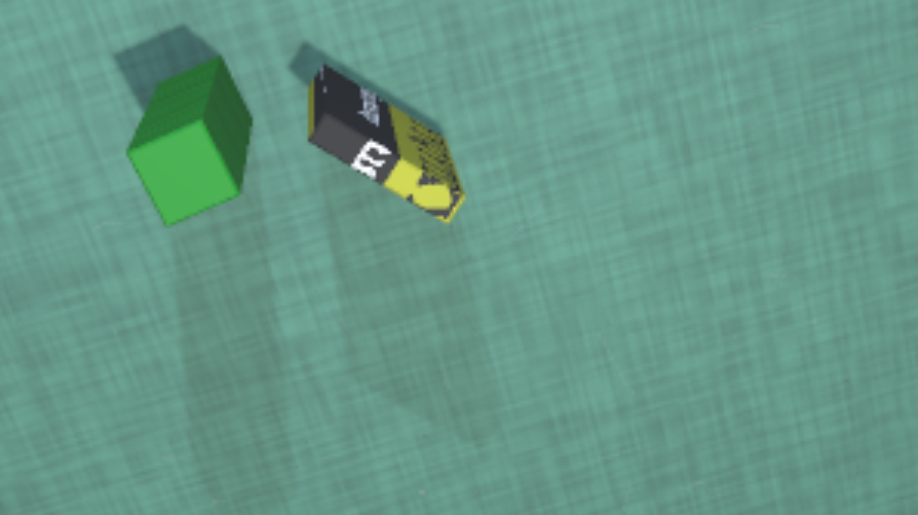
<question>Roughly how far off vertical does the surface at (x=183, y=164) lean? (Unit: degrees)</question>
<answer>90</answer>
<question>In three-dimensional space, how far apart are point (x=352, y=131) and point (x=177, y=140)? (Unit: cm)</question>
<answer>5.2</answer>
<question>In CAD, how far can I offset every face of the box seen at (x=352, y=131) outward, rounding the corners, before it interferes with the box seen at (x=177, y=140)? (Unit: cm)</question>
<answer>2.1</answer>
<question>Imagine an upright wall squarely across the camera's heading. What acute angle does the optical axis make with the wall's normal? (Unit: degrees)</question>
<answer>69</answer>
